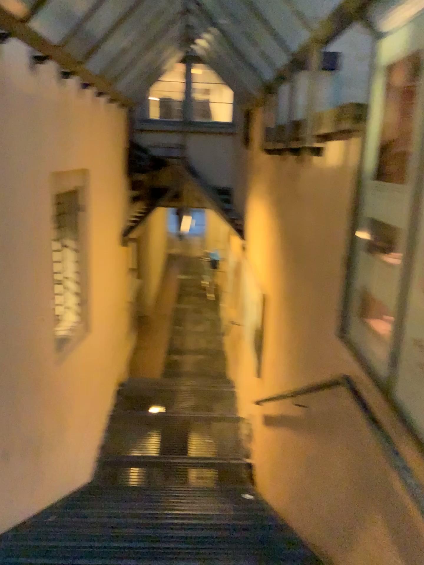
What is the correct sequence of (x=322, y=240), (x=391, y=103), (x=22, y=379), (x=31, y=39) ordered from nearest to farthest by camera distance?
(x=391, y=103)
(x=322, y=240)
(x=31, y=39)
(x=22, y=379)

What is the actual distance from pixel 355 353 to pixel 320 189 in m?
0.88

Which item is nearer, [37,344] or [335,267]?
[335,267]

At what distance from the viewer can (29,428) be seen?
11.2 ft

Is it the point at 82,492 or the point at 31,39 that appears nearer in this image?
the point at 31,39

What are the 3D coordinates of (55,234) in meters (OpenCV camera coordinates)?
(-1.54, -0.42, 4.64)

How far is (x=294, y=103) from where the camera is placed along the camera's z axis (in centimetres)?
444

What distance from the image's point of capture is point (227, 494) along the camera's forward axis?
13.0ft

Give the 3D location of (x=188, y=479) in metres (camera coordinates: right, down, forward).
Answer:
(-0.23, 1.96, 4.54)

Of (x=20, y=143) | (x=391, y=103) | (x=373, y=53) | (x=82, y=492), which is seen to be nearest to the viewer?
(x=391, y=103)

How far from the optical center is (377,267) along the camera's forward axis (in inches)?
68.1

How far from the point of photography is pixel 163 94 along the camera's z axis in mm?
4297

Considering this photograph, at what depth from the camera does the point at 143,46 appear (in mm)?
4043

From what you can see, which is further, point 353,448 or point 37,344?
point 37,344

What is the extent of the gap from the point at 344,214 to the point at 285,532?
6.05 ft

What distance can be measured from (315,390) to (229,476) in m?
2.70

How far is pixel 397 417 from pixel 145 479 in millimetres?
3481

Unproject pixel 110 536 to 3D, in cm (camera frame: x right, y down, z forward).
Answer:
(-56, 144, 260)

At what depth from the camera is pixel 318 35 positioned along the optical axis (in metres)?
2.34

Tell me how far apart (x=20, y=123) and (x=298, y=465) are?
2721 mm

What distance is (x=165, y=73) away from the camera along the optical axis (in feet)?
13.9

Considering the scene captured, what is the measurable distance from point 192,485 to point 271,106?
12.1 feet

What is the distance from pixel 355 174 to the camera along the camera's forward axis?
1979 mm
